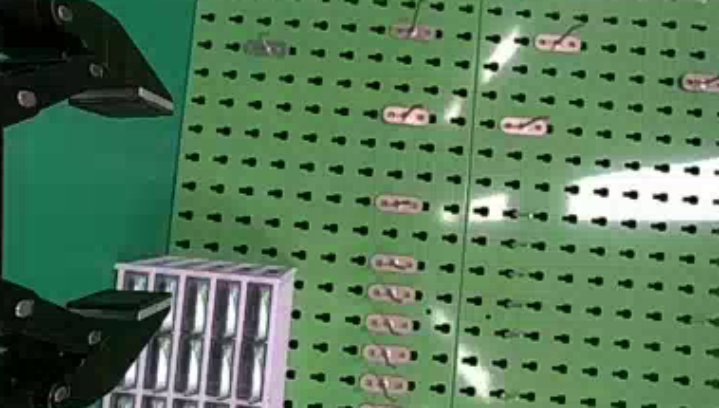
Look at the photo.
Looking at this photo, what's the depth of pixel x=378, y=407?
about 678 millimetres

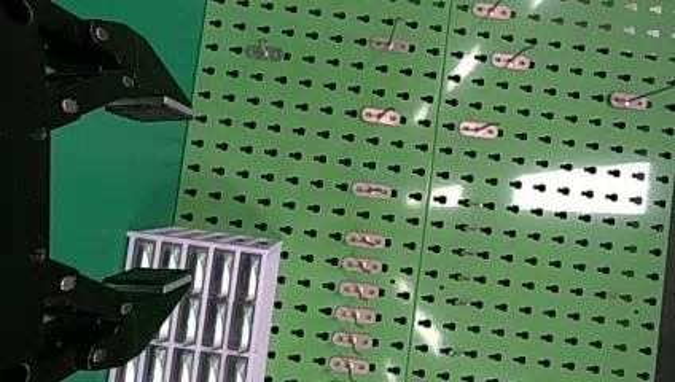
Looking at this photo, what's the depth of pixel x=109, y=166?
about 476 millimetres

